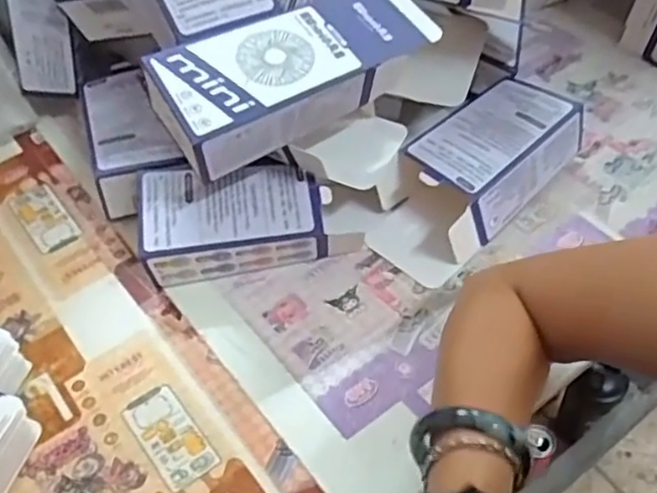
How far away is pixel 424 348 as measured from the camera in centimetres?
46.2

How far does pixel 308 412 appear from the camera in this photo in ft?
1.42

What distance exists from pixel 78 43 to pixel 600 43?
48.9cm

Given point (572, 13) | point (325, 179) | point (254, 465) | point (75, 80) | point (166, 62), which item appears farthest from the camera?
point (572, 13)

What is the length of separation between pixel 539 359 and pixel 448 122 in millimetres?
249

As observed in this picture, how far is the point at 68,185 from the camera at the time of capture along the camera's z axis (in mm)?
594

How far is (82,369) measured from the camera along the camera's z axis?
18.55 inches

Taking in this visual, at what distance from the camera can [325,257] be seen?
52.0cm

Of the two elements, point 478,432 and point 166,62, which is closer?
point 478,432

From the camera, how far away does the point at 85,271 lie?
0.53m

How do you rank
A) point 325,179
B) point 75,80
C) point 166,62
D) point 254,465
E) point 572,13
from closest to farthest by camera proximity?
1. point 254,465
2. point 166,62
3. point 325,179
4. point 75,80
5. point 572,13

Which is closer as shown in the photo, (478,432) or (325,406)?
(478,432)

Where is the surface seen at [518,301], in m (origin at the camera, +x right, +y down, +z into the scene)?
(0.109, 0.032, 0.372)

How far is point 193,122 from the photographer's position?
43.1cm

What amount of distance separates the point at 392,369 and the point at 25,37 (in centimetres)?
40.9

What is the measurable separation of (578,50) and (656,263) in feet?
1.32

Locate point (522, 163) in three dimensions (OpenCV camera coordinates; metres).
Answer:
(0.150, -0.063, 0.511)

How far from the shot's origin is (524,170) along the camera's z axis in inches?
20.35

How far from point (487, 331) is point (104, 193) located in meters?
0.32

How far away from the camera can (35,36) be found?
0.59m

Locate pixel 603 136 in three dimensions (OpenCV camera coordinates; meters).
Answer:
(0.245, -0.097, 0.588)

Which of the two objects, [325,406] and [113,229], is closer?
[325,406]

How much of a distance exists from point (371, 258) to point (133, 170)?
0.631 feet
